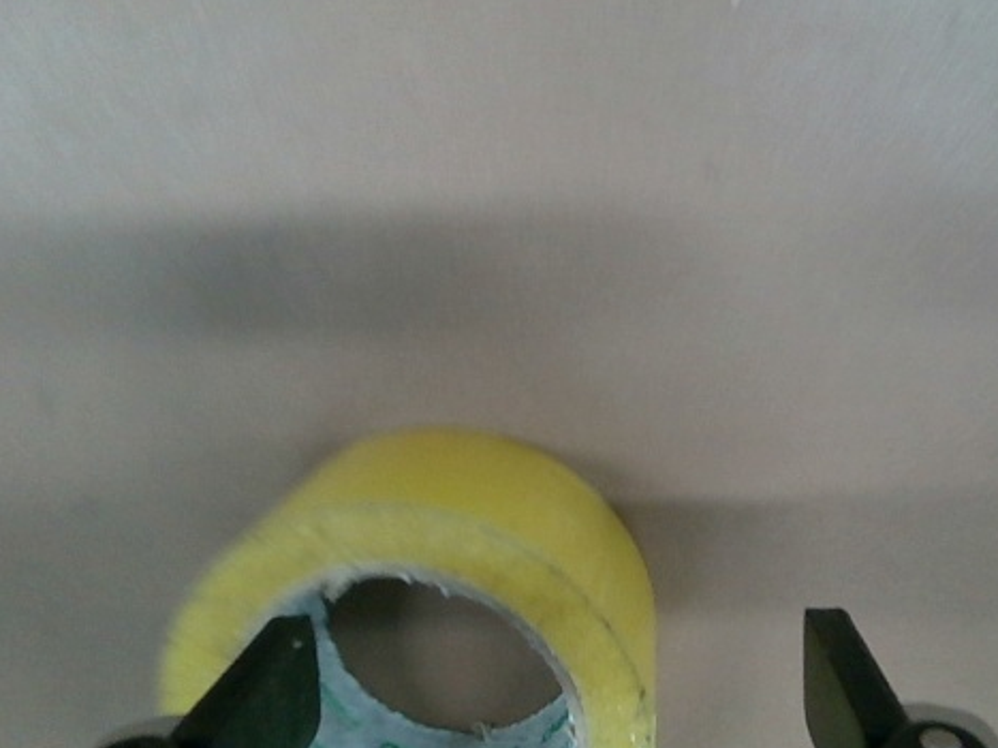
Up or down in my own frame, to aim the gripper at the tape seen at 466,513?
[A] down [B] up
B
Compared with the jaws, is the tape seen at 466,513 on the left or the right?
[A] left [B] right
A
